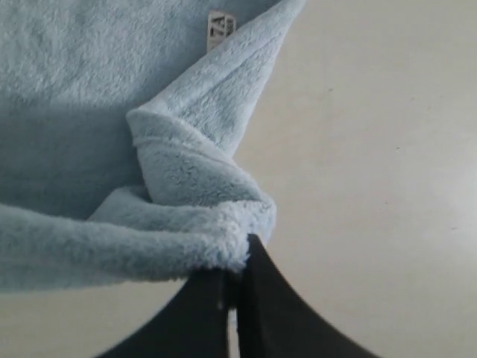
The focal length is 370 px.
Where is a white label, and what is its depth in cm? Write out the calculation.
Pixel: (220, 28)
Endpoints: (207, 31), (234, 31)
Apparent size = 234 - 207 = 27 px
True size ≈ 1.9 cm
Depth = focal length * true size / apparent size = 370 * 1.9 / 27 = 26.0 cm
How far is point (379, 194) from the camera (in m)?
0.306
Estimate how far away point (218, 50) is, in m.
0.255
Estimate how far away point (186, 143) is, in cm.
22.1
